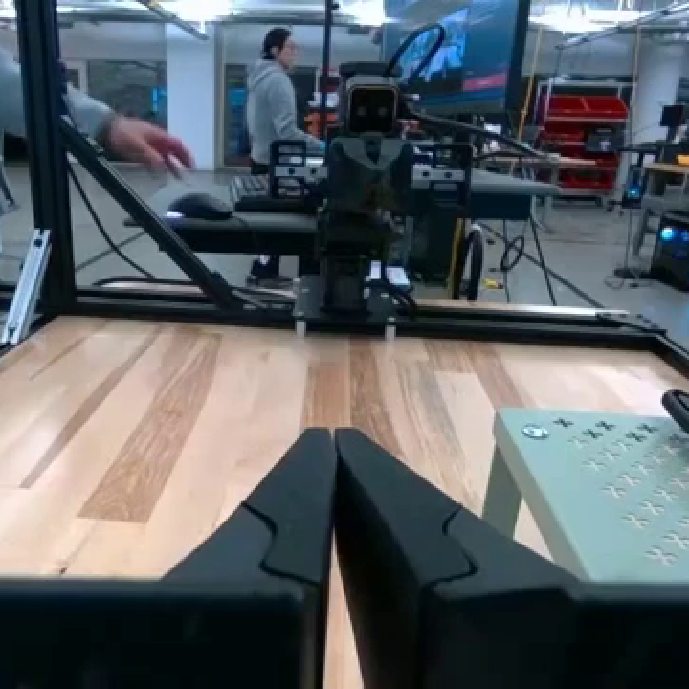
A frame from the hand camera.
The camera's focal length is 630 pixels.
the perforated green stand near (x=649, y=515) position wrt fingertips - right by 10.1 centimeters / down by 5.6 centimeters / forward by 6.0 centimeters
